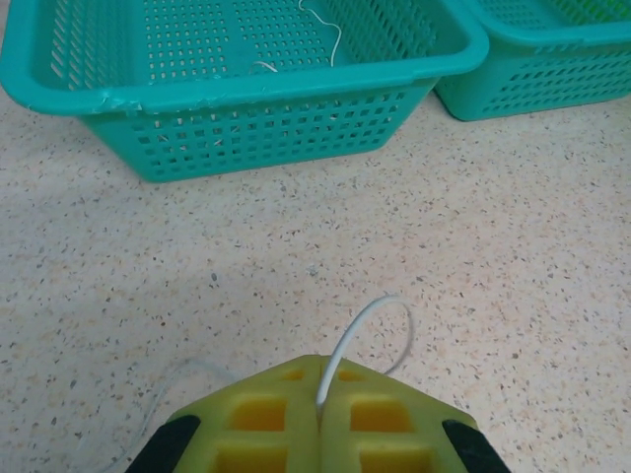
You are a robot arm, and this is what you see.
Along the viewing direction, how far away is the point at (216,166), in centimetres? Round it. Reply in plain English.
The distance between the lens and the point at (216,166) is 27 centimetres.
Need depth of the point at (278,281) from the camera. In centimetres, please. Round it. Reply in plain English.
The camera sees the point at (278,281) at a depth of 25 centimetres.
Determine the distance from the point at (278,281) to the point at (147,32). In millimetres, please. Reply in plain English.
A straight line from the point at (278,281) to the point at (147,32) would be 289 millimetres long.
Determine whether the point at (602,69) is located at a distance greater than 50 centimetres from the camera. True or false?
false
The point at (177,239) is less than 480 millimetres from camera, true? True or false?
true
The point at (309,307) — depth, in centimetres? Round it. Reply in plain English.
The point at (309,307) is at a depth of 24 centimetres.
